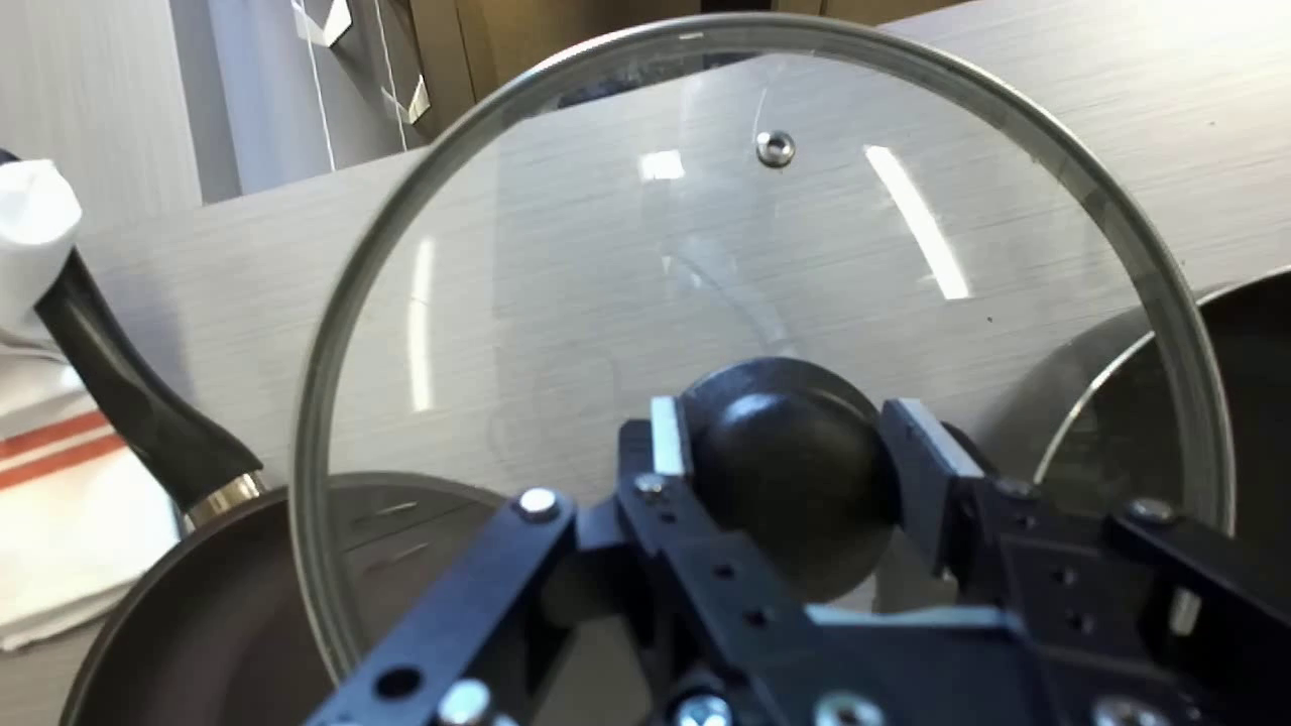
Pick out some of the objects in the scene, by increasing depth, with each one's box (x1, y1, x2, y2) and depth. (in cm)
black cooking pot: [981, 267, 1291, 553]; 21.1 cm
black frying pan: [35, 252, 500, 726]; 35.1 cm

